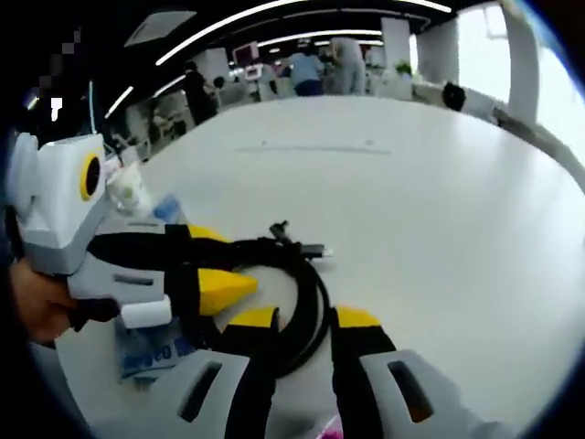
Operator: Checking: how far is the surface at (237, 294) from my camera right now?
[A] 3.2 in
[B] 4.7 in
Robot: [B] 4.7 in
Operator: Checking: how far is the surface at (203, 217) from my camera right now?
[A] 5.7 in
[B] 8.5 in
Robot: [B] 8.5 in
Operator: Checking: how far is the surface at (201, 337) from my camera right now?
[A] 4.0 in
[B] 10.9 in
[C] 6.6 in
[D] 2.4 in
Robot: [A] 4.0 in
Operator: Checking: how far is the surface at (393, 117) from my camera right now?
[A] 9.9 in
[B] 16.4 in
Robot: [B] 16.4 in
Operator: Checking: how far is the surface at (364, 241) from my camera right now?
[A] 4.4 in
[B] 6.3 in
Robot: [B] 6.3 in
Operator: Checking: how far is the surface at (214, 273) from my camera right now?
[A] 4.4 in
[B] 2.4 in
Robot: [A] 4.4 in
